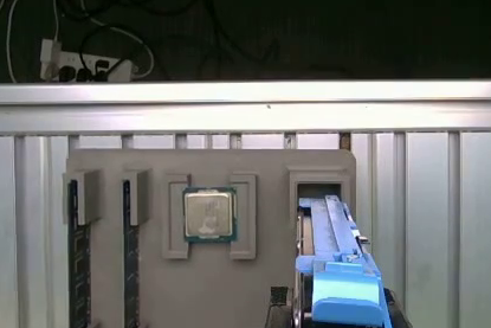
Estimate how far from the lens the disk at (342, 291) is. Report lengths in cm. 12.3 cm.
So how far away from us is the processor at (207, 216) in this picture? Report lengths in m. 0.322 m.
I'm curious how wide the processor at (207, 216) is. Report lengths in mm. 36 mm.
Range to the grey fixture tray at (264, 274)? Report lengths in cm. 33.4 cm.
